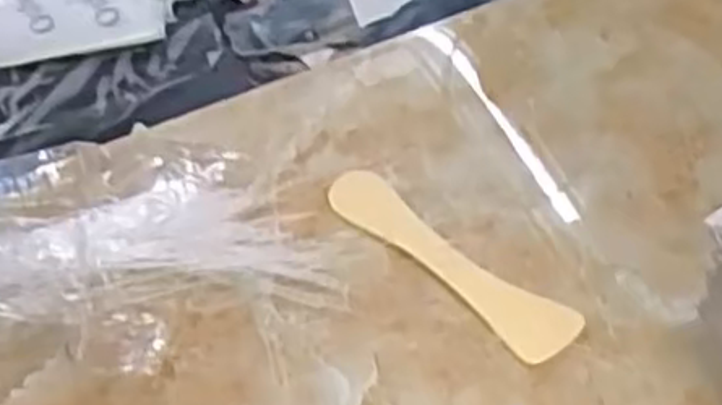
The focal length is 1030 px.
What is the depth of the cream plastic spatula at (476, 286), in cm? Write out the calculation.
Edge pixels: (330, 184), (567, 347)
True size ≈ 14.2 cm
Size in the image = √((567 − 330)² + (347 − 184)²) = 288 px
Distance from the camera = focal length × true size / size in the image = 1030 × 14.2 / 288 = 50.8 cm
